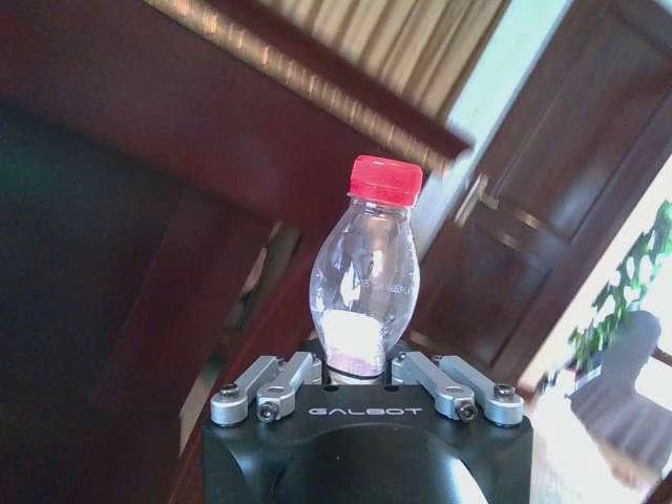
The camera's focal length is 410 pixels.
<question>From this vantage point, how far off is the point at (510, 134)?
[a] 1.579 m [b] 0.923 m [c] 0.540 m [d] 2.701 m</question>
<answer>a</answer>
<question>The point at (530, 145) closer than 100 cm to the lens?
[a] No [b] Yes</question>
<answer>a</answer>
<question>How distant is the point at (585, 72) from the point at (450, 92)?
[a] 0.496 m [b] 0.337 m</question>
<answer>a</answer>
